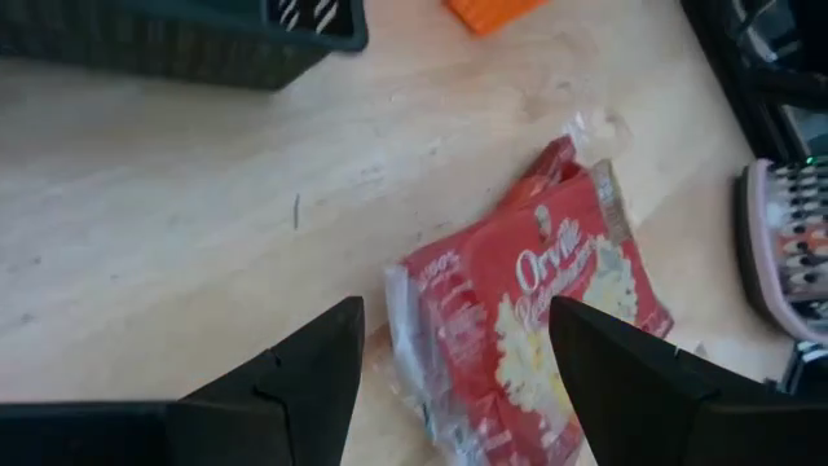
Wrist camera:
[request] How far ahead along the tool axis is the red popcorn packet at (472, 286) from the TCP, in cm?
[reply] ~4.3 cm
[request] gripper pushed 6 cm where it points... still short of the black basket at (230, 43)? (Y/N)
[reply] N
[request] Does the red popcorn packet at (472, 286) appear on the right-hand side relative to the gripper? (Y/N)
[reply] Y
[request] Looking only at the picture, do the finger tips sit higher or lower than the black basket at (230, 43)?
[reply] lower
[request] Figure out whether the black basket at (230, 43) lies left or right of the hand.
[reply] left
